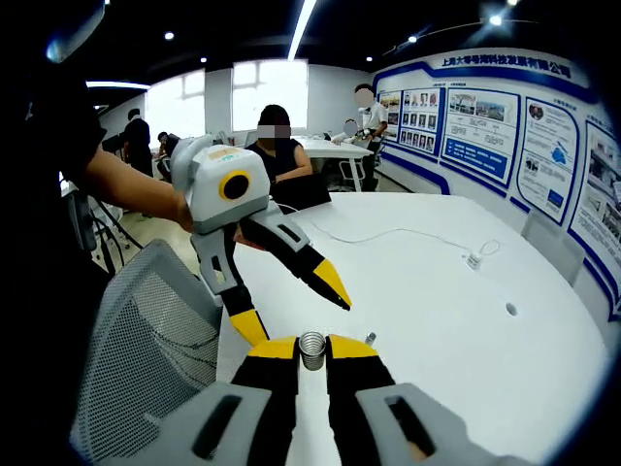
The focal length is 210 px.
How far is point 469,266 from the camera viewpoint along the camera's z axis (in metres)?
0.42

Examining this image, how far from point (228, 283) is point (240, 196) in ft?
0.24

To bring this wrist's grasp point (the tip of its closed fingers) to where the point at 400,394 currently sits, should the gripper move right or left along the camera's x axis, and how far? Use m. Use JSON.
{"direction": "right", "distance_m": 0.023}

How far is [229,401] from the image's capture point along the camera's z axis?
4.6cm

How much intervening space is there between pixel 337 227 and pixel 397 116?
3759 millimetres

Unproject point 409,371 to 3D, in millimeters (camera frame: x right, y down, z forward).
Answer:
(137, 187, 225)

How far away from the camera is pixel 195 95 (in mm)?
3116

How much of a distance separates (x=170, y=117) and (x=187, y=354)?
5215 millimetres

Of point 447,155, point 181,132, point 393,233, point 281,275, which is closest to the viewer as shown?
point 281,275

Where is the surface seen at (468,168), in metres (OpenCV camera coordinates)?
(1.894, -0.885, 1.875)

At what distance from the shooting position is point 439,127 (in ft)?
7.17

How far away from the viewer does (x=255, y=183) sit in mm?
165

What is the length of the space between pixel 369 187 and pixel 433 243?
2.27m

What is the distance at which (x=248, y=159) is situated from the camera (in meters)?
0.15

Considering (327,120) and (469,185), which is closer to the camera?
(469,185)

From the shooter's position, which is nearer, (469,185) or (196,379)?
(196,379)

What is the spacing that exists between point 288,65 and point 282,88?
2.013ft

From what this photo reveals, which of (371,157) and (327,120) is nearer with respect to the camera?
(371,157)

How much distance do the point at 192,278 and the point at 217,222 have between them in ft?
0.61

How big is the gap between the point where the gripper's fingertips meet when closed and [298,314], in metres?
0.21

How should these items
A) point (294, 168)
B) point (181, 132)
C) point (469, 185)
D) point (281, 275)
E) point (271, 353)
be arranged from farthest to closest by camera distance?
point (181, 132), point (469, 185), point (294, 168), point (281, 275), point (271, 353)

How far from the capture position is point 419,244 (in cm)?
50.9

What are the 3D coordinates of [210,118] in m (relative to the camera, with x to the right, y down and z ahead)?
(-2.306, -2.694, 3.523)

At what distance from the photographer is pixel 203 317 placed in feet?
0.98

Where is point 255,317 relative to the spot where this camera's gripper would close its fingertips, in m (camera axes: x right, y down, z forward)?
(-0.051, 0.000, 0.025)

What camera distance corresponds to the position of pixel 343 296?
0.577ft

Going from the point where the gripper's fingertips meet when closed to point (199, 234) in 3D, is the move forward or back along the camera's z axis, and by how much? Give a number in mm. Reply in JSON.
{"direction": "forward", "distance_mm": 39}
